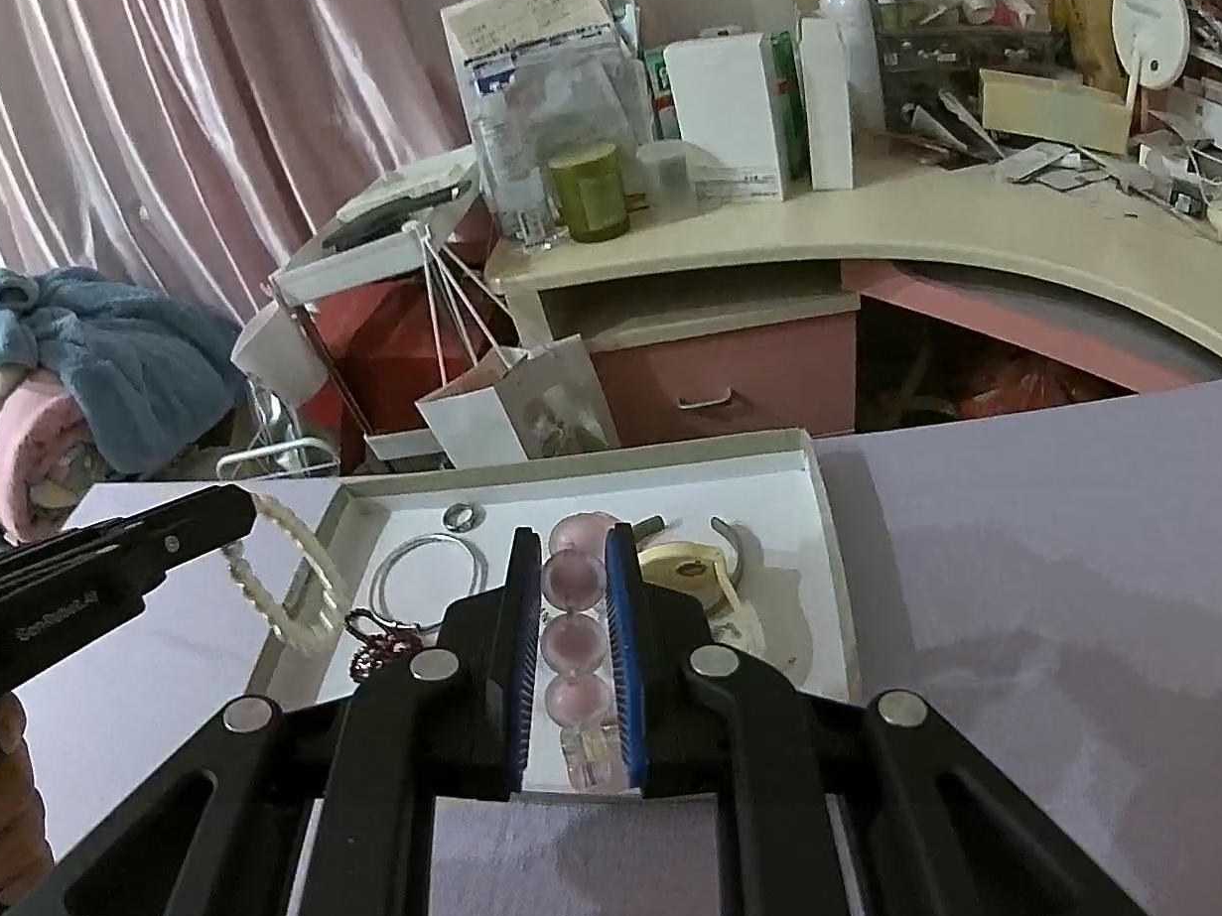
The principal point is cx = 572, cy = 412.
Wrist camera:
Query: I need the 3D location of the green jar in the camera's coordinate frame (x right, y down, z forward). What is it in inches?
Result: 0.6, -8.5, 24.5
